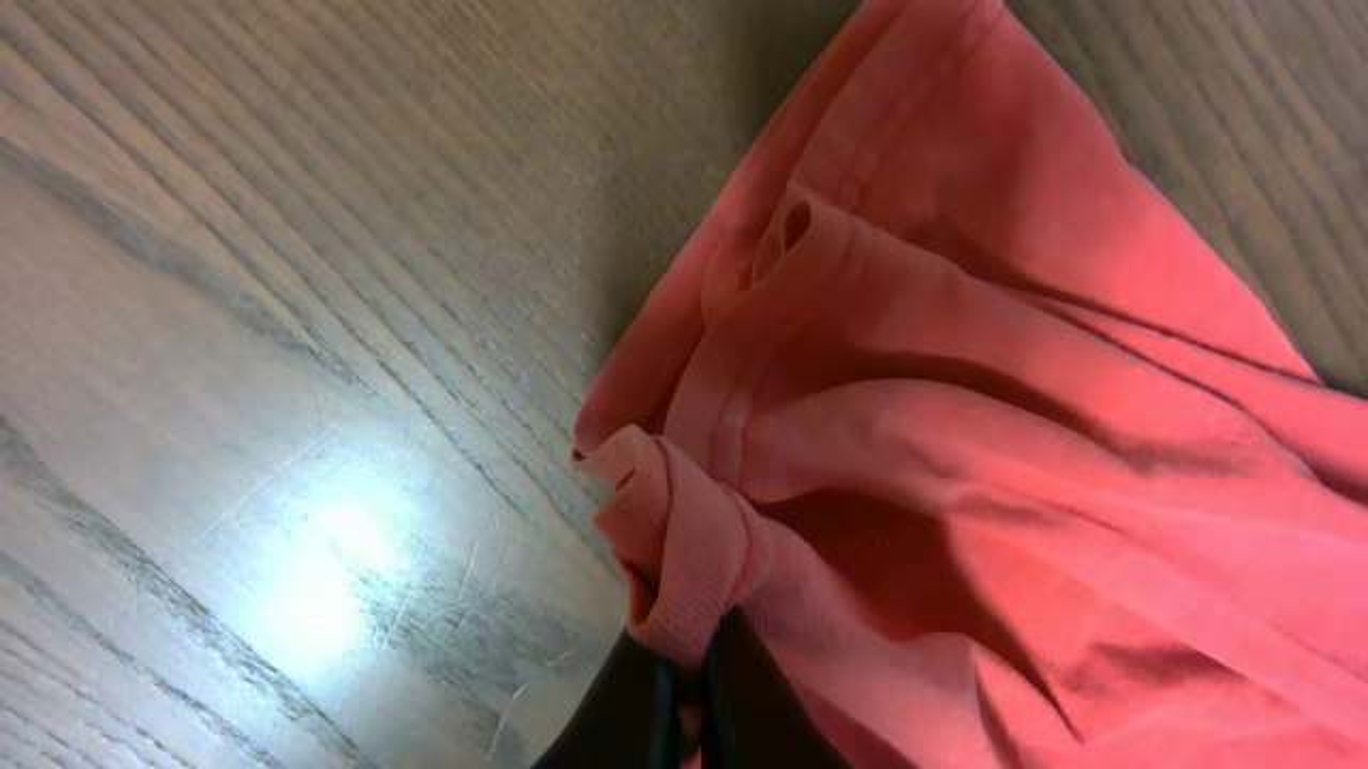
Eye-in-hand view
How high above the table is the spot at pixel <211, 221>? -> It's 0 mm up.
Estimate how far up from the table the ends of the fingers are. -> The tips are 92 mm up.
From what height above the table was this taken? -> The camera is at 182 mm.
